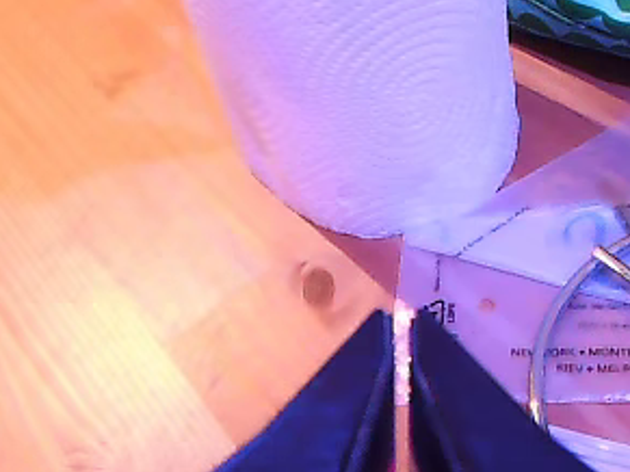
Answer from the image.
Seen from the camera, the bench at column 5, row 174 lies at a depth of 17.0 inches.
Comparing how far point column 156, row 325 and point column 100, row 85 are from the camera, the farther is point column 100, row 85.
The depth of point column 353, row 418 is 4.0 inches.
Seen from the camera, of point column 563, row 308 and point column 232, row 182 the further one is point column 232, row 182.
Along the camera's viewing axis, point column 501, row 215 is 13.9 inches out.
